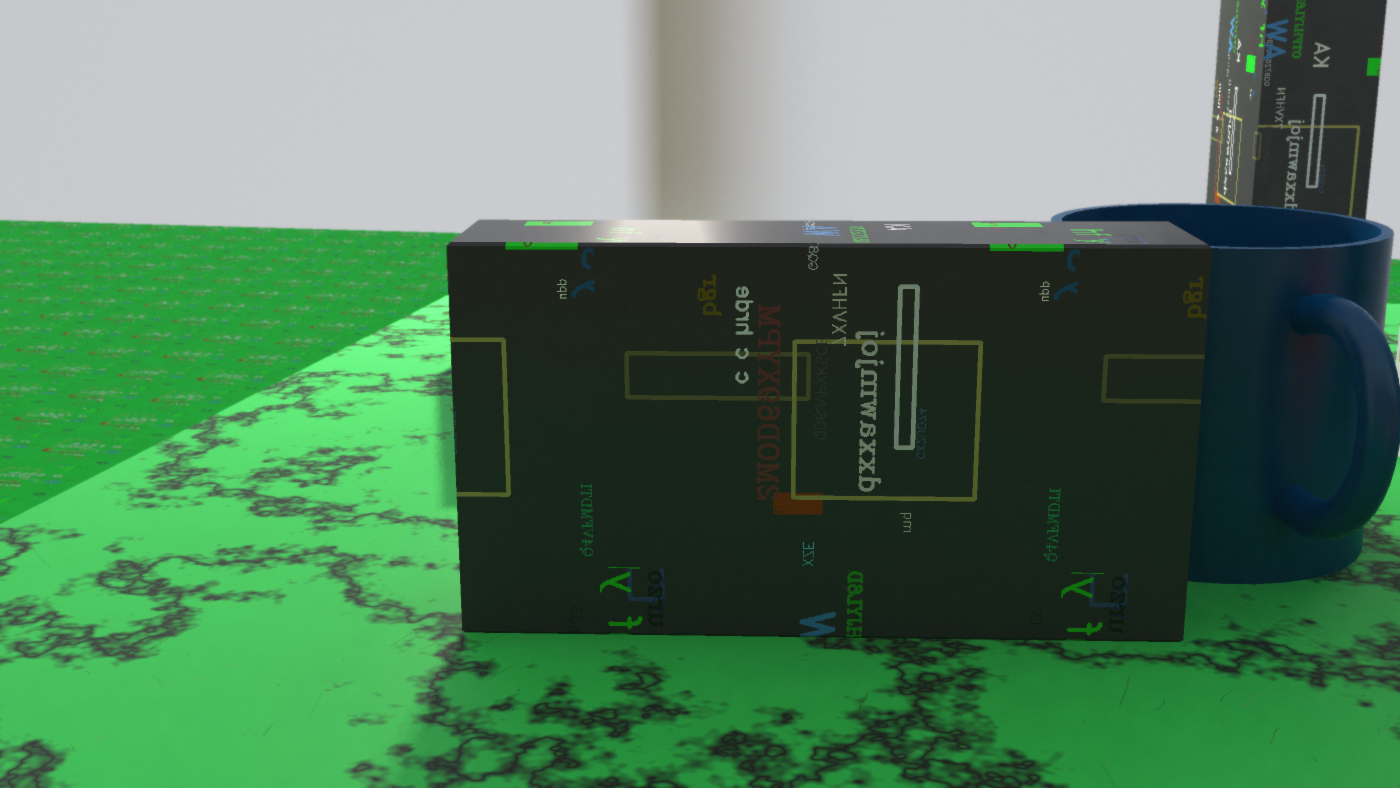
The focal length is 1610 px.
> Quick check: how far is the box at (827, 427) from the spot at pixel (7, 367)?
343.4 cm
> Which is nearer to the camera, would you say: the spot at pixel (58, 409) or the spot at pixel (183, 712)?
the spot at pixel (183, 712)
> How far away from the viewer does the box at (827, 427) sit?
37.4 cm
